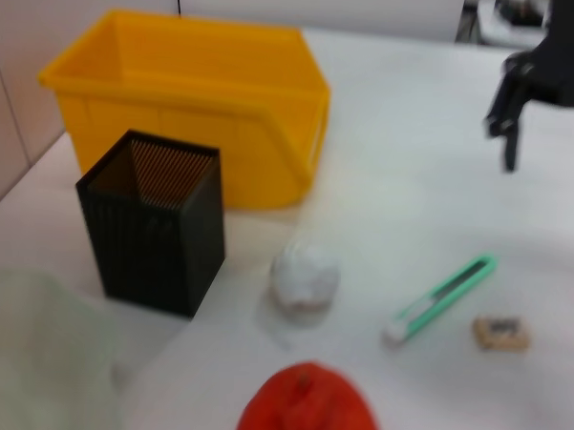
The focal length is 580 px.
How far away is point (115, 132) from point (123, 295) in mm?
139

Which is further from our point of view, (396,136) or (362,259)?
(396,136)

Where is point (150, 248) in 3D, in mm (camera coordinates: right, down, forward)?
(-89, 22, 379)

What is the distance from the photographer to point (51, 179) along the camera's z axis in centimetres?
54.1

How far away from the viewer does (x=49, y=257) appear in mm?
465

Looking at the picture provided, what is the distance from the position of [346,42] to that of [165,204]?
45.1 cm

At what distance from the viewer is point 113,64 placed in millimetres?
551

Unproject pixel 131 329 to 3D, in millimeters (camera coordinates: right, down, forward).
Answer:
(-111, 82, 415)

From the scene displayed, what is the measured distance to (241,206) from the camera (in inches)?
20.27

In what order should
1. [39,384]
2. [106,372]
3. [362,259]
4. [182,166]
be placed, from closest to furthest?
[106,372]
[39,384]
[182,166]
[362,259]

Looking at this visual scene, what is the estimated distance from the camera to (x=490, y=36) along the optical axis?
6.138ft

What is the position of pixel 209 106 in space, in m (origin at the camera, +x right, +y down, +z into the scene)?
(-0.058, -0.082, 0.438)

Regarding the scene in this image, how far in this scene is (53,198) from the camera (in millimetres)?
521

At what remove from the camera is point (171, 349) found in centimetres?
40.3

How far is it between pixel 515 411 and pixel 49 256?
14.14 inches

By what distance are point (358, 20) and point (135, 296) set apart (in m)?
0.579

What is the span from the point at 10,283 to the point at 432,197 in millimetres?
358

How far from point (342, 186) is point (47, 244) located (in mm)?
264

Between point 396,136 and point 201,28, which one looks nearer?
point 201,28

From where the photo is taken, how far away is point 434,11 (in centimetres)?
81.6

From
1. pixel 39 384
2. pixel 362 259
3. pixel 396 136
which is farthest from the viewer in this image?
pixel 396 136

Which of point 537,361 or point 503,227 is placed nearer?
point 537,361

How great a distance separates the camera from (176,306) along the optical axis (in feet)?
1.361
